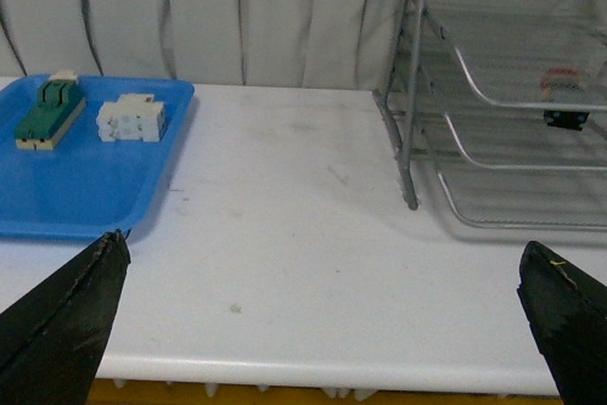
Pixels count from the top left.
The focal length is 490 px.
How far is the rack at (x=489, y=91) from me, looking through this camera? Tell me briefly. -> That's 40 centimetres.
I need to line up with the rack at (x=489, y=91). How far sideways? Tell me briefly. -> Best guess: 17 centimetres to the right.
